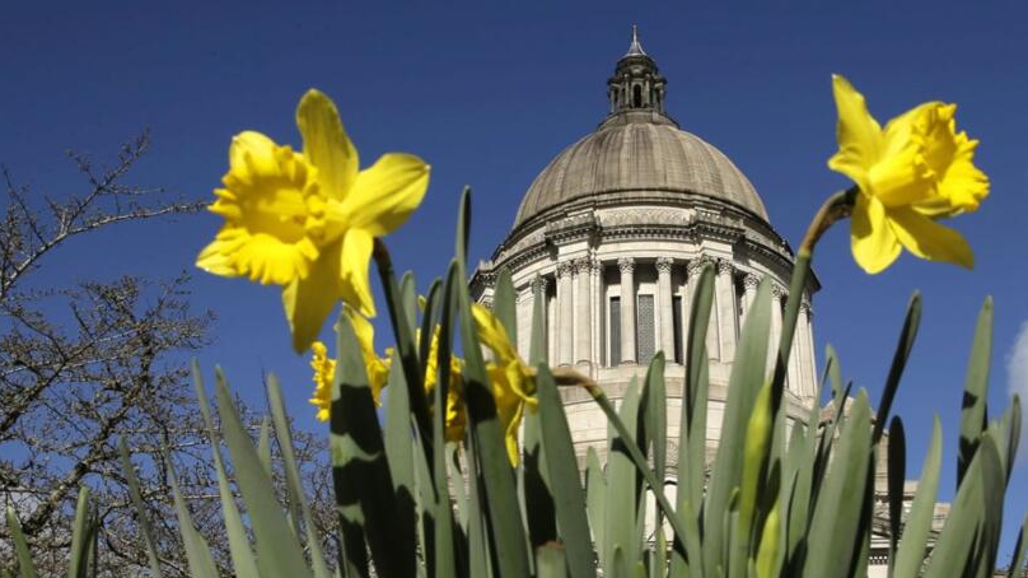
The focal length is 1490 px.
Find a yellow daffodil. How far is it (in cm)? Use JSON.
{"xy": [308, 217], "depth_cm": 55.1}
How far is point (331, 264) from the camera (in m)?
0.551
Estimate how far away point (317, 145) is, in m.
0.552
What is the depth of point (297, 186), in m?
0.551
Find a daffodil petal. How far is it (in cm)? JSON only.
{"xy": [854, 134], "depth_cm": 56.0}
